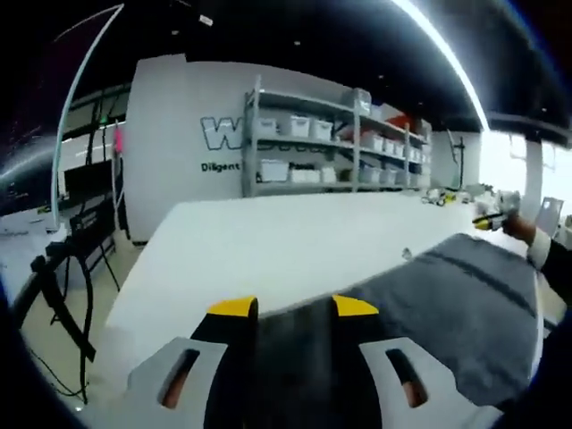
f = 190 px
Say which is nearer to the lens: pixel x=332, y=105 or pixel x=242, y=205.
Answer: pixel x=242, y=205
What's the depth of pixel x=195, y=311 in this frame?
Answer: 0.2 meters
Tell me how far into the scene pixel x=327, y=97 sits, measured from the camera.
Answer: 2.9 meters
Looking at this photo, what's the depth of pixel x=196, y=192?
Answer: 2.4 meters
